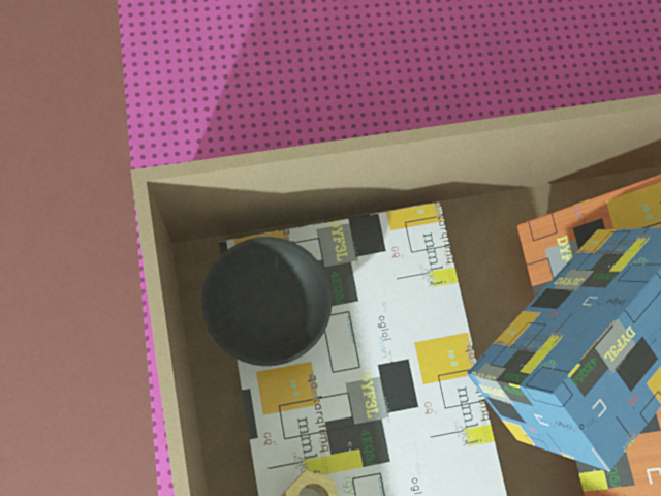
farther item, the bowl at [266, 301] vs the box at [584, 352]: bowl
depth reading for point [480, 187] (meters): 0.731
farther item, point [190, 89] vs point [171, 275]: point [190, 89]
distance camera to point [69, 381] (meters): 1.307
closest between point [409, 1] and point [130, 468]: point [409, 1]
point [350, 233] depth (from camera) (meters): 0.670
